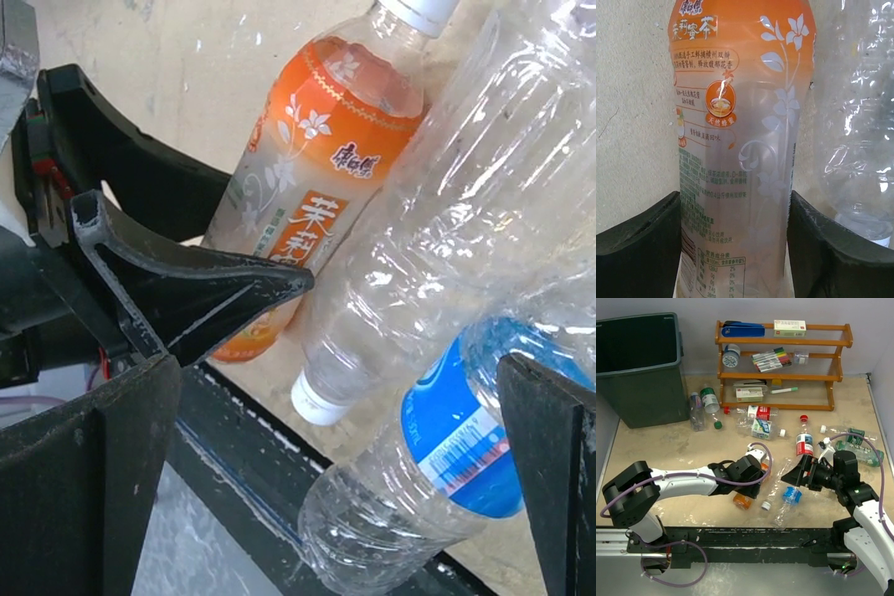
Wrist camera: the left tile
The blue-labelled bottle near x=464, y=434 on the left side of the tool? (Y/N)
N

